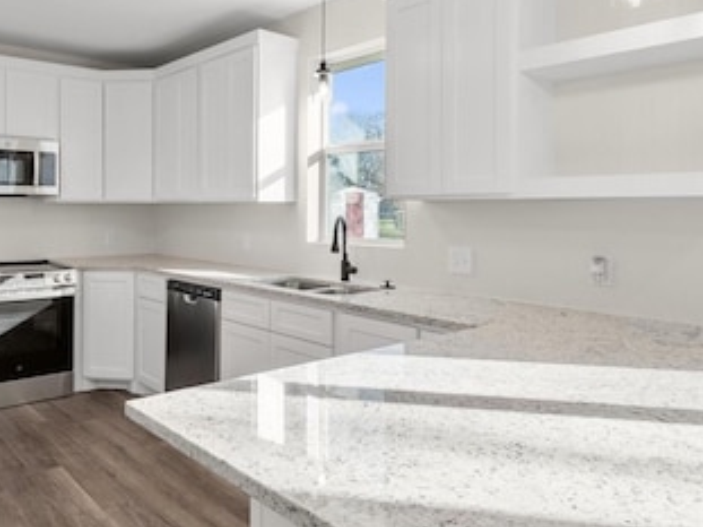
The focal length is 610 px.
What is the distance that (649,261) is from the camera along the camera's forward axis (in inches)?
98.8

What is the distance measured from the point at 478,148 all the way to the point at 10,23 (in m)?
3.23

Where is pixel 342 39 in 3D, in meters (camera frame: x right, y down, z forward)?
(-0.07, -1.34, 3.58)

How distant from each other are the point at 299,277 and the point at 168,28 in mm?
1974

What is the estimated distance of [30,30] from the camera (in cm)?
389

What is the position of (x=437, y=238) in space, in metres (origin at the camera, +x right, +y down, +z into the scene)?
(0.40, -0.14, 3.18)

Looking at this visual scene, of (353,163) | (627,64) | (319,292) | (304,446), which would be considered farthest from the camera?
(353,163)

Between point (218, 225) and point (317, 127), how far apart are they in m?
1.25

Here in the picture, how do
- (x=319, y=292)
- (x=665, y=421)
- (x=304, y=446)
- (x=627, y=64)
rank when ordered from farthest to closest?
(x=319, y=292) > (x=627, y=64) > (x=665, y=421) > (x=304, y=446)

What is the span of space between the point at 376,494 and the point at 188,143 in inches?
145

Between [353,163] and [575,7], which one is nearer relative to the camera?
[575,7]

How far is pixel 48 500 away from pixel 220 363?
1.14 meters

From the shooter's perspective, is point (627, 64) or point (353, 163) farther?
point (353, 163)

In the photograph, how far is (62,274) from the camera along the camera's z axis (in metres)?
3.96

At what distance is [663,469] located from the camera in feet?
3.43

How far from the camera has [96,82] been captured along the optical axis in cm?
435

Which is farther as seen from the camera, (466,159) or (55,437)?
(55,437)

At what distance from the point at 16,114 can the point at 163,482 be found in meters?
2.77

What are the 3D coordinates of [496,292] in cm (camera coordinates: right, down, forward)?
(63, 12, 295)

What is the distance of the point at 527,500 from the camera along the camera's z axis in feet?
2.99

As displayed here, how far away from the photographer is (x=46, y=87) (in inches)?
161

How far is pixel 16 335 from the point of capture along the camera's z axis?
3781mm

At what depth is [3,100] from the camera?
3881 millimetres
